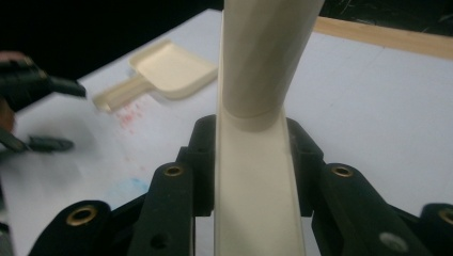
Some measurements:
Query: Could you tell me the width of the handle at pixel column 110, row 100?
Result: ~30 millimeters.
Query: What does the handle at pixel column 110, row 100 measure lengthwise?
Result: ~82 millimeters.
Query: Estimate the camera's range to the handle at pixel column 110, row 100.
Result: ~340 millimeters.
